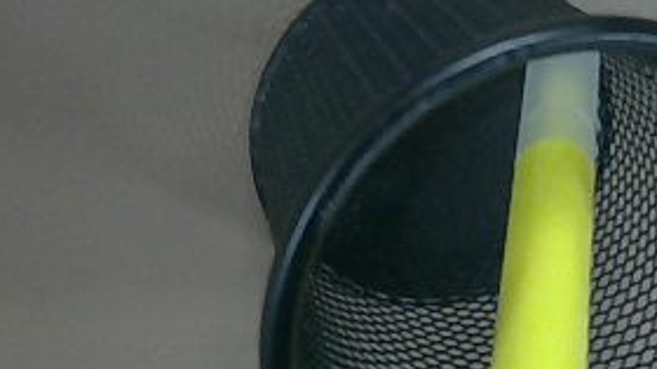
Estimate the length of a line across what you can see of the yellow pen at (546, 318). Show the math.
Real size ≈ 1.4 cm
Edges: (497, 317), (589, 320)
Size in the image = sqrt((589 - 497)^2 + (320 - 317)^2) = 92 px
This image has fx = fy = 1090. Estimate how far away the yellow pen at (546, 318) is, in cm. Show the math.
Depth = focal length * real size / size in the image = 1090 * 1.4 / 92 = 16.6 cm
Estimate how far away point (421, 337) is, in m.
0.234
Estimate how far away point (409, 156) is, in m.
0.238
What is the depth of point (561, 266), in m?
0.168
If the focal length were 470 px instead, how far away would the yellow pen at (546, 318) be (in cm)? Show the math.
Depth = focal length * real size / size in the image = 470 * 1.4 / 92 = 7.2 cm
